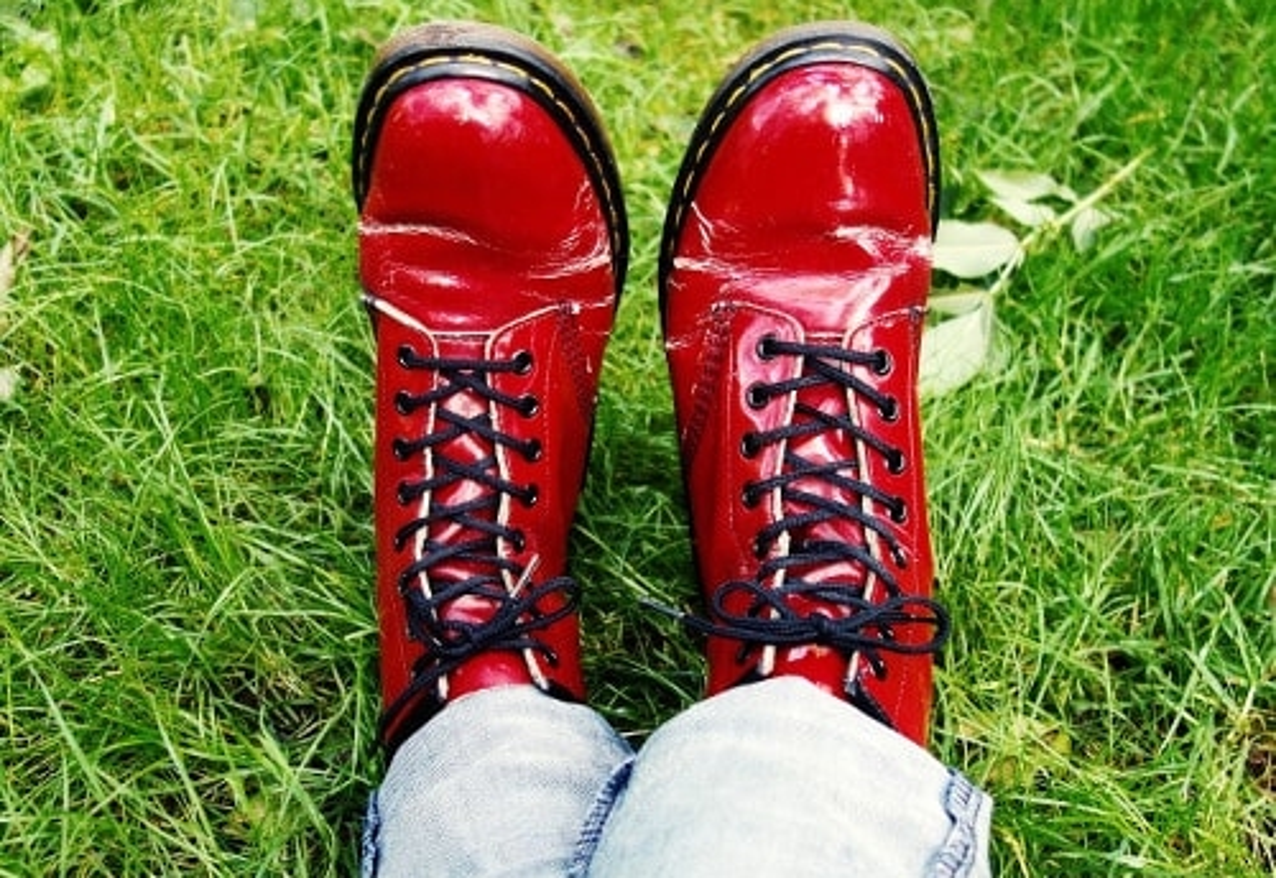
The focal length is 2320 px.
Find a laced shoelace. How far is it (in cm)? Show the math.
Pixel: (473, 524)
Edge pixels: (463, 361), (468, 657)
Size in the image = √((468 - 463)² + (657 - 361)²) = 296 px
Real size ≈ 11.5 cm
Distance = focal length × real size / size in the image = 2320 × 11.5 / 296 = 90.1 cm
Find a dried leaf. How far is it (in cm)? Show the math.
Pixel: (958, 345)
Edge pixels: (930, 394), (986, 294)
Size in the image = √((986 - 930)² + (394 - 294)²) = 115 px
Real size ≈ 5.0 cm
Distance = focal length × real size / size in the image = 2320 × 5.0 / 115 = 100.9 cm
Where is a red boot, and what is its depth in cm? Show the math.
Pixel: (483, 356)
Edge pixels: (478, 687), (488, 29)
Size in the image = √((488 - 478)² + (687 - 29)²) = 658 px
Real size ≈ 26.3 cm
Distance = focal length × real size / size in the image = 2320 × 26.3 / 658 = 92.7 cm
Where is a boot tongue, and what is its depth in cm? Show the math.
Pixel: (465, 491)
Edge pixels: (463, 338), (465, 621)
Size in the image = √((465 - 463)² + (621 - 338)²) = 283 px
Real size ≈ 11.3 cm
Distance = focal length × real size / size in the image = 2320 × 11.3 / 283 = 92.6 cm
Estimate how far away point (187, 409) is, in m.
0.978
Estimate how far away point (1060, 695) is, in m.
0.960
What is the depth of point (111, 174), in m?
1.051
